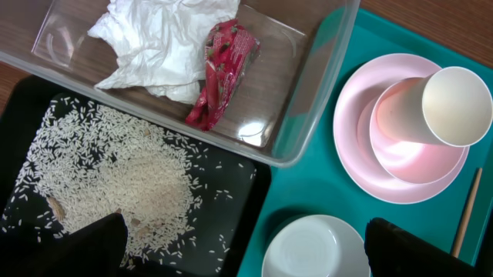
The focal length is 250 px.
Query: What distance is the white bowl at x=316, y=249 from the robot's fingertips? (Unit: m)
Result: 0.252 m
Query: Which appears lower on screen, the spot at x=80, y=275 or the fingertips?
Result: the spot at x=80, y=275
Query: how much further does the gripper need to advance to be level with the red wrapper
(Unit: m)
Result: 0.206 m
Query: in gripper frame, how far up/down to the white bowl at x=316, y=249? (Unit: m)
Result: 0.187 m down
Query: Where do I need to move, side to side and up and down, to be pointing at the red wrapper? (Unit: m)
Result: 0.015 m left, then 0.045 m up
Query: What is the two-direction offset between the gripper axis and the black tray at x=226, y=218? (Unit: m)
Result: 0.024 m left, then 0.145 m down
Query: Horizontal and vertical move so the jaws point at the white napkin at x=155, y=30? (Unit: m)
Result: 0.096 m left, then 0.060 m up
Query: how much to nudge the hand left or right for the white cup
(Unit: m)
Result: 0.202 m right
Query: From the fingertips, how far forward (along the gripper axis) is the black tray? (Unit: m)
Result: 0.157 m
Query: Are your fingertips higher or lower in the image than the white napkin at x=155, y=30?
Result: lower
